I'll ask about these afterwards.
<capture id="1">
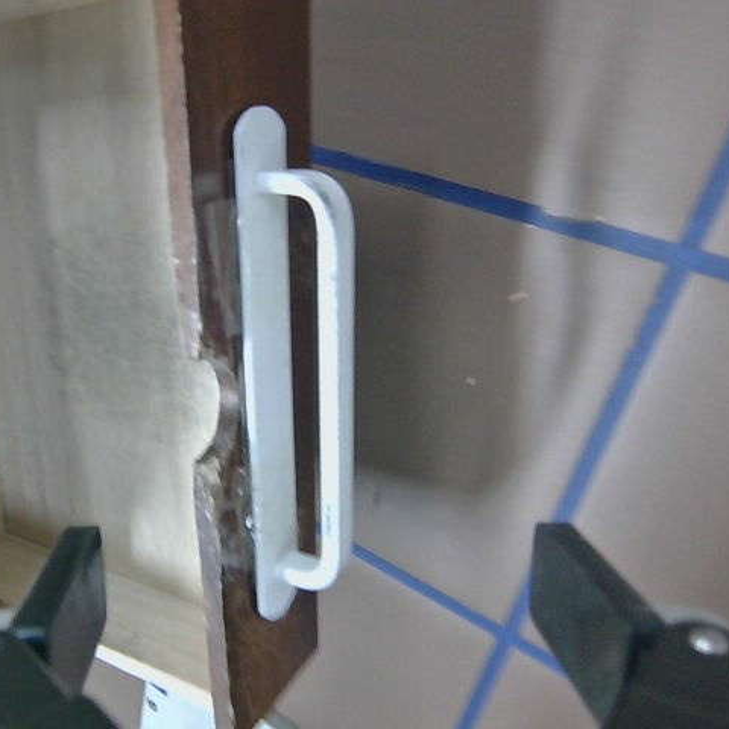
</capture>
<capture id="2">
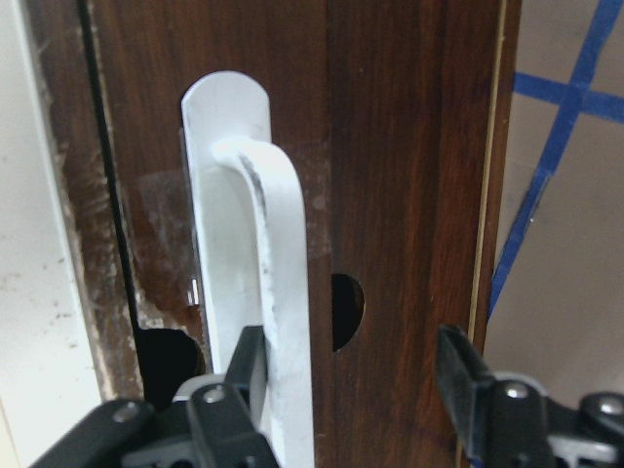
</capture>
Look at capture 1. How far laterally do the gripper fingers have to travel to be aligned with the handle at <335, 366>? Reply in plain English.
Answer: Approximately 1.1 cm to the right.
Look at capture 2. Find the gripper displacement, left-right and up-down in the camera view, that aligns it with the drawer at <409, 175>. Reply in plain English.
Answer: Approximately 2.8 cm to the right and 5.3 cm up.
